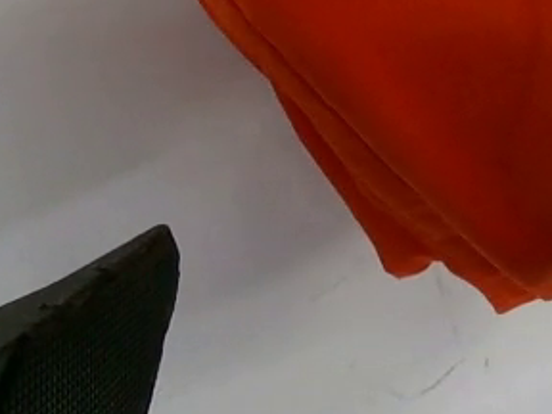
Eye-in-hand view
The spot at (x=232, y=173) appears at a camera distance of 18.2 cm.
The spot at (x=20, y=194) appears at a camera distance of 16.8 cm.
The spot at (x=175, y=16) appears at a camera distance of 17.5 cm.
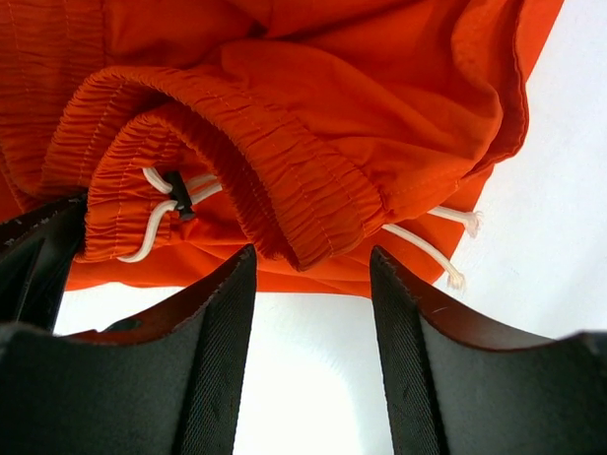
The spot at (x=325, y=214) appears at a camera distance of 15.5 cm.
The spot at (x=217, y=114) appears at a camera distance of 13.7 cm.
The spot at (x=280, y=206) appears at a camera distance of 14.8 cm.
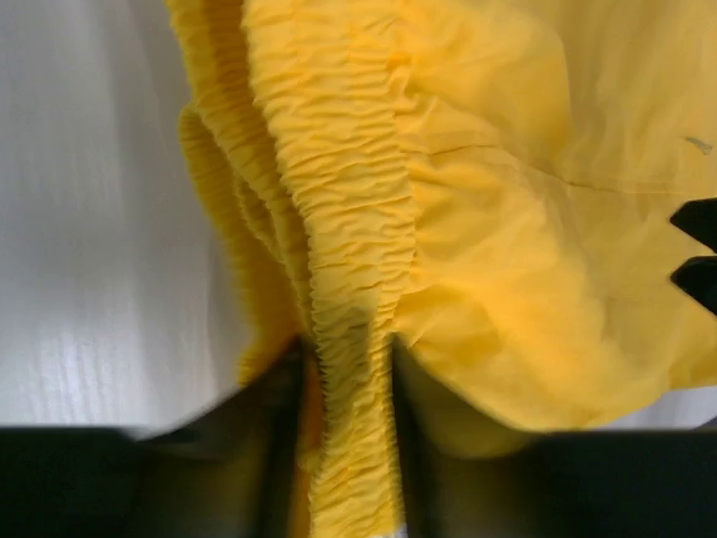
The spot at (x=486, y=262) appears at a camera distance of 24.3 cm.
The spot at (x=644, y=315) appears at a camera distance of 36.7 cm.
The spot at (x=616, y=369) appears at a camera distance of 35.9 cm.
